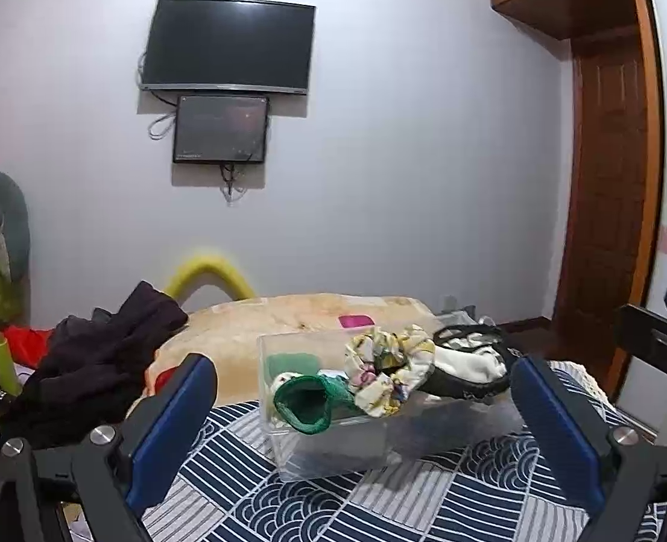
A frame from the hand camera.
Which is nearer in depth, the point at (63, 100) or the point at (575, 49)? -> The point at (63, 100).
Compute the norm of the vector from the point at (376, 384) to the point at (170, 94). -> 152 cm.
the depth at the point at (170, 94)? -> 133 cm.
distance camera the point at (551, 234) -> 211 cm.
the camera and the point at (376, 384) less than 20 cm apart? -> No.
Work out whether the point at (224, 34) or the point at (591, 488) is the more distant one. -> The point at (224, 34).
